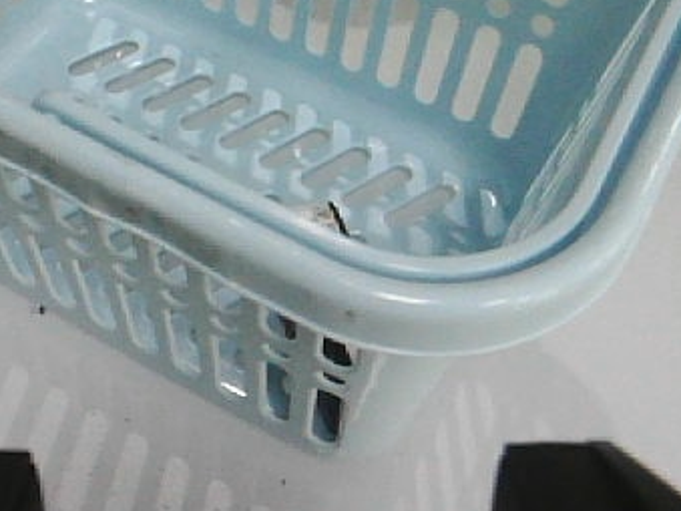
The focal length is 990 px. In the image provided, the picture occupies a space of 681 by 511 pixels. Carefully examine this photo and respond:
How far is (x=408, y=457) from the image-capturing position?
396 mm

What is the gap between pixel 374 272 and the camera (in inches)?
8.70

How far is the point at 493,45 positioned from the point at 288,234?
0.275 m

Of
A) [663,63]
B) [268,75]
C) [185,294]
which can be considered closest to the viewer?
[663,63]

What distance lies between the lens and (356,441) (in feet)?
1.179

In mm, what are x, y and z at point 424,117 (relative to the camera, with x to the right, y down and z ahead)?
(39, -64, 465)

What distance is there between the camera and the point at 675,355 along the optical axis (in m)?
0.437

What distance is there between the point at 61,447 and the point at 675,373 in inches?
10.05

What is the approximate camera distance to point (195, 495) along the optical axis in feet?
1.235

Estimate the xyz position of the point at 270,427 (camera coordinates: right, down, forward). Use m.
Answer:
(-0.027, 0.066, 0.380)

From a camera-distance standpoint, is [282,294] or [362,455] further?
[362,455]

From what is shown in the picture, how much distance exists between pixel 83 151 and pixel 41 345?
194 millimetres

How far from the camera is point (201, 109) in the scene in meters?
0.474

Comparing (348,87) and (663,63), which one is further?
(348,87)

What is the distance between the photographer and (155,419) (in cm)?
39.1

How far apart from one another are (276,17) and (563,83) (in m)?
0.141

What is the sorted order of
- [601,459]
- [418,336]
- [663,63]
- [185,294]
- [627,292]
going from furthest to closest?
[627,292]
[185,294]
[663,63]
[418,336]
[601,459]

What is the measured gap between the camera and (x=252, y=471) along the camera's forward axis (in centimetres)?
38.4

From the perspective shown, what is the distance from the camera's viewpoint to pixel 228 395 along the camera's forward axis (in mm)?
375

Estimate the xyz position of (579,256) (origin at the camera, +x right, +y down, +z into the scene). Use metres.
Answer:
(0.053, 0.000, 0.229)

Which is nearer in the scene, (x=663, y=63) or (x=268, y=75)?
(x=663, y=63)

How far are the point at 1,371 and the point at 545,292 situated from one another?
253 millimetres

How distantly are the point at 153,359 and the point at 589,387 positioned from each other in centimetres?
18.1
